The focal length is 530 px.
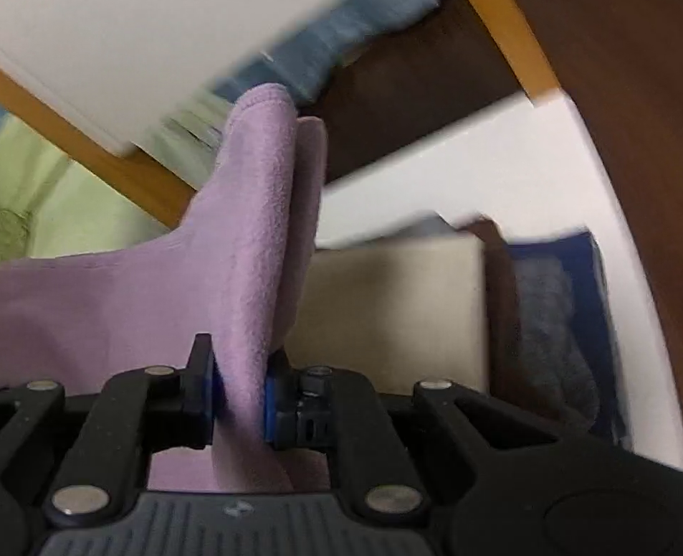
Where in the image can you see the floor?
(681, 7)

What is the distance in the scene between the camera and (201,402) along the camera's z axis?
0.09 m

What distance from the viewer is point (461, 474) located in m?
0.07

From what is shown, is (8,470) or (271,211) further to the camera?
(271,211)

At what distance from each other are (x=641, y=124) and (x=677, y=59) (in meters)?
0.13

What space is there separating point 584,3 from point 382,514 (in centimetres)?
96.1

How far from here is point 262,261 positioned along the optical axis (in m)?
0.11

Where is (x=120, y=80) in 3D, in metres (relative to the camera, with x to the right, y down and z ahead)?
(-0.144, -0.130, 0.314)

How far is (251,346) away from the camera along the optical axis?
0.344 feet

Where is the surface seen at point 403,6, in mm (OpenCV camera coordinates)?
(141, -529, 959)

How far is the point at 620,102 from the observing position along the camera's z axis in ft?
2.21

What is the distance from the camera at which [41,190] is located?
2.999 feet

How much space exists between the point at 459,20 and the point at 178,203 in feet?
2.57

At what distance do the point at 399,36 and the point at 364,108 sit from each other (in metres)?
0.19

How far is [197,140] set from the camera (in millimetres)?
906

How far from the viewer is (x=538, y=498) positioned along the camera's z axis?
6.3 centimetres

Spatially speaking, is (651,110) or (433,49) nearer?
(651,110)
